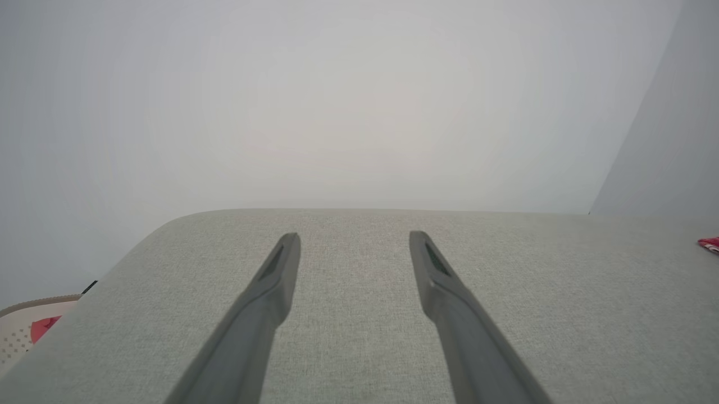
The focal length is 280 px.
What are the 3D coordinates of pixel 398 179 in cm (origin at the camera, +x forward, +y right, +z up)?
(65.3, 9.5, 3.6)

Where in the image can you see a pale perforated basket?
[14,336]

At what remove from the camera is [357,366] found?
22.1 cm

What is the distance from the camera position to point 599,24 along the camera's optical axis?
50.5 cm

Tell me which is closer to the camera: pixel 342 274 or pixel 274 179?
pixel 342 274

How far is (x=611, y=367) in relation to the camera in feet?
0.718

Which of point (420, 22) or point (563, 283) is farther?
point (420, 22)

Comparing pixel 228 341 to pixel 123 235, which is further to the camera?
pixel 123 235

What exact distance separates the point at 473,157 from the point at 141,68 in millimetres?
712

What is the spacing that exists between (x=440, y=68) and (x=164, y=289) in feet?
1.873

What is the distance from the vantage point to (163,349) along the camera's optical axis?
230 millimetres

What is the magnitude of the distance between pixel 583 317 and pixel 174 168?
0.750 metres

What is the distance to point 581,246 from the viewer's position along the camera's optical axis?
0.367m

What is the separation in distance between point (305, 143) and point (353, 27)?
245mm

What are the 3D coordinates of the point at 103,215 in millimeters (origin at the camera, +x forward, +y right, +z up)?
(670, -637, -50)

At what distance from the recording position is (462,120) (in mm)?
597

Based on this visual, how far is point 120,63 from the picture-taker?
0.511 meters

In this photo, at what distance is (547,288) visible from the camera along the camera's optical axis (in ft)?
0.959
